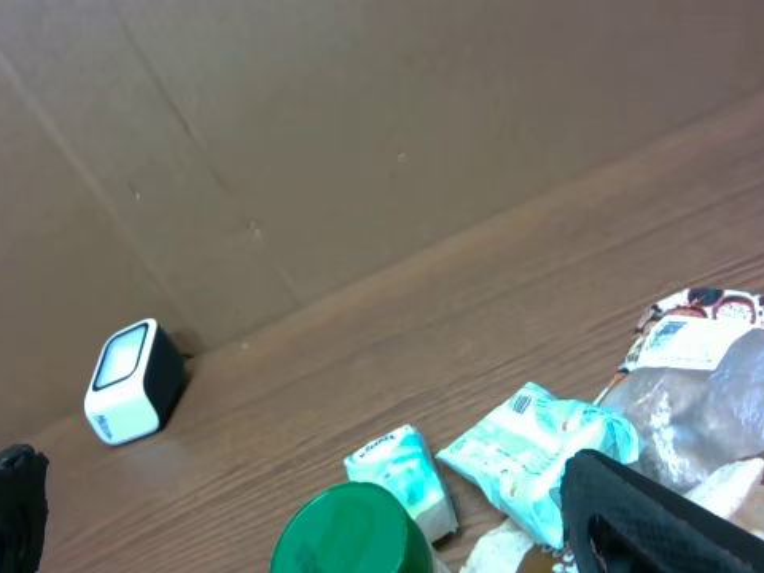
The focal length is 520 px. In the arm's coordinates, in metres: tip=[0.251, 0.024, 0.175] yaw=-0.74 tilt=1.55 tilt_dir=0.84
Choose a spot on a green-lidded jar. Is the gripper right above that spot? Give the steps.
Green-lidded jar: pixel (354, 534)
Spot straight below the gripper: below the image
Offset right in the image ~ -0.042 m
Offset up in the image ~ 0.079 m
Image right, in the arm's axes = (cos(yaw), sin(yaw)) = (cos(-0.74), sin(-0.74)) = (0.738, -0.674)
Image up, in the arm's axes = (-sin(yaw), cos(yaw)) = (0.674, 0.738)
Move = offset right * image right + offset up * image up = -0.042 * (0.738, -0.674) + 0.079 * (0.674, 0.738) = (0.022, 0.087) m
New position = tip + move = (0.251, 0.024) + (0.022, 0.087) = (0.273, 0.111) m
Length of the move = sqrt(0.022**2 + 0.087**2) = 0.090 m
Lined up (within 0.02 m)? 0.090 >= 0.02, so no
